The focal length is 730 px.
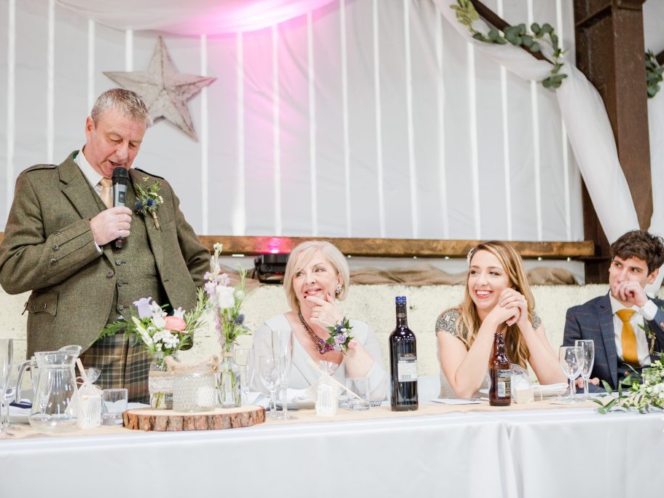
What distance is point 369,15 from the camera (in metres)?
4.29

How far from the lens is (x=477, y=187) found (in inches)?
173

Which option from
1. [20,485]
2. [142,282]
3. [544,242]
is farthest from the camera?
[544,242]

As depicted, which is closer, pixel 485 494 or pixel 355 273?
pixel 485 494

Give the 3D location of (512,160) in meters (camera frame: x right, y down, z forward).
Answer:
(1.11, -0.55, 4.49)

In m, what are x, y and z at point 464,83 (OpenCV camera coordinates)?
(0.81, -1.02, 4.46)

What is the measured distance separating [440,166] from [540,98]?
0.84 metres

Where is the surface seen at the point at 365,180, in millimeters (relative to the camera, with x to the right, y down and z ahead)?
(193, -394, 4185)

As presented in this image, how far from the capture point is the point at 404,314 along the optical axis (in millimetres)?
1869

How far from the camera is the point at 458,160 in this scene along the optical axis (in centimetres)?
439

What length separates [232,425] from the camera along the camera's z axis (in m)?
1.55

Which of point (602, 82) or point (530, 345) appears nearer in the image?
point (530, 345)

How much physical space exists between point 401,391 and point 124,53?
272cm

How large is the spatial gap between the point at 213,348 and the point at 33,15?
1.90 metres

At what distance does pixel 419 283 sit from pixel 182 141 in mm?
1514

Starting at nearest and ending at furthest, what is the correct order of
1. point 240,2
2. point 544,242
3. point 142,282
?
point 142,282, point 240,2, point 544,242

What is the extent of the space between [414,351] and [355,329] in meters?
0.73

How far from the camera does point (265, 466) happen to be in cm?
143

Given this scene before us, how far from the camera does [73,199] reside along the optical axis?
2386 mm

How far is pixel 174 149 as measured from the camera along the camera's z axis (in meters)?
3.86

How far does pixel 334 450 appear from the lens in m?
1.47

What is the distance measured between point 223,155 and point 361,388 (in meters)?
2.34

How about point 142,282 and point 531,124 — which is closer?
point 142,282
